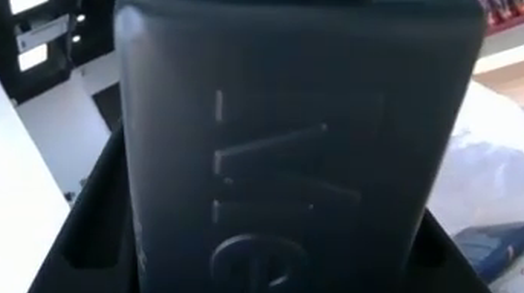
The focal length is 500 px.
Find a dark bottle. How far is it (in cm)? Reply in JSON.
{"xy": [300, 29], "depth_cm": 5.1}
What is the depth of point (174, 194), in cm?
6.2
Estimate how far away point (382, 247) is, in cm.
6.6
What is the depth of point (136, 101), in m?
0.056
